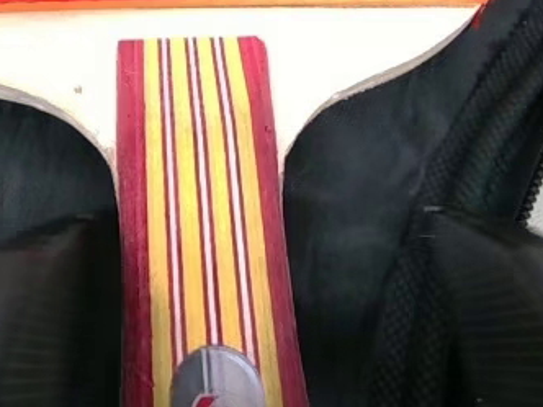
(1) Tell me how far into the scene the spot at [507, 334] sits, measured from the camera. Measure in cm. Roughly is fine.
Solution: 8 centimetres or so.
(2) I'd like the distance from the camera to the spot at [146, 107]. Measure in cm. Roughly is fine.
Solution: Somewhere near 10 centimetres.
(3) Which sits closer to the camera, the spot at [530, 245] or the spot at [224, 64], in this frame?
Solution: That would be the spot at [530, 245].
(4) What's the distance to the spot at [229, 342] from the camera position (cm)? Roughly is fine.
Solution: Roughly 9 centimetres from the viewpoint.
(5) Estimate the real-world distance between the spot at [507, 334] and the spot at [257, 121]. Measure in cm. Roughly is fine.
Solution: Looks like 5 centimetres.
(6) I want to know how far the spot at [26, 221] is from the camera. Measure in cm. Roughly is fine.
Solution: I'd say 12 centimetres.
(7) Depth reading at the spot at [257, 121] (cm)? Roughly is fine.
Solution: About 11 centimetres from the camera.
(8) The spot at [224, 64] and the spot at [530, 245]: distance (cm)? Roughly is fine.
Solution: It comes to 5 centimetres.
